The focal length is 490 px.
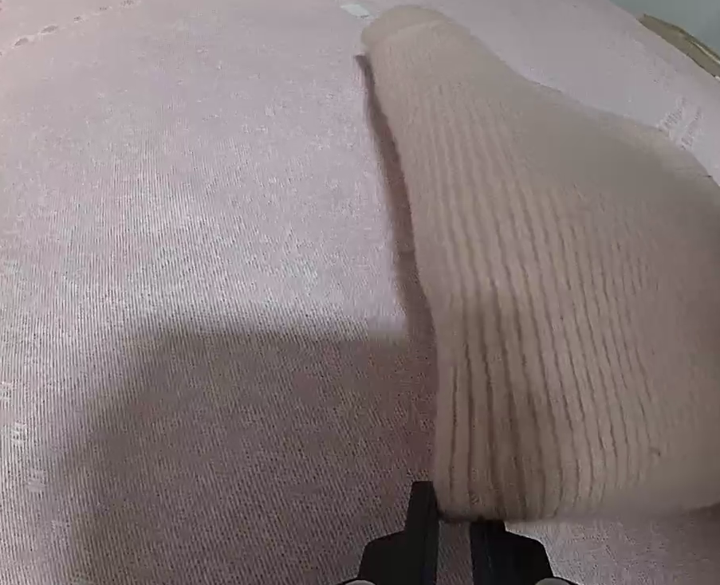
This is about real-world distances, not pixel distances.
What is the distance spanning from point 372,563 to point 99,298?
0.400 ft

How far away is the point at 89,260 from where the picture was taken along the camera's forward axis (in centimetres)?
15.6

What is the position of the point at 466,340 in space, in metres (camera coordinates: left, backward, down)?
(-0.032, -0.145, 0.014)

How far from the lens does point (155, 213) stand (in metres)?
0.176

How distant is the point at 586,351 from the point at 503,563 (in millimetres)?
93

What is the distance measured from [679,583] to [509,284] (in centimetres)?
12.3

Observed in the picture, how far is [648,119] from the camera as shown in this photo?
43.8 cm

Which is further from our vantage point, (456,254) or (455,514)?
(456,254)

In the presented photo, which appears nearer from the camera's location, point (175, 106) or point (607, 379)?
point (607, 379)

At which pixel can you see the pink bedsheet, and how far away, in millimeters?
(100, 217), 170 millimeters

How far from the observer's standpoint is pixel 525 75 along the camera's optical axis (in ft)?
1.263

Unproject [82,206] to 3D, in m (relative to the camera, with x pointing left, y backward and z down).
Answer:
(0.112, -0.171, -0.037)

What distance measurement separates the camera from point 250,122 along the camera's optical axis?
230 millimetres

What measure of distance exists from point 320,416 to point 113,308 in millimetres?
77

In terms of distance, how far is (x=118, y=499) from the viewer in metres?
0.109

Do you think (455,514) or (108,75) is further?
(108,75)

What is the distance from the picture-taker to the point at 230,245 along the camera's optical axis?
6.85 inches

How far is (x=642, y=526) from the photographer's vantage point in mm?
132

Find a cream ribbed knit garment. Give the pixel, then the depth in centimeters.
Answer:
(563, 296), 15.7 centimeters
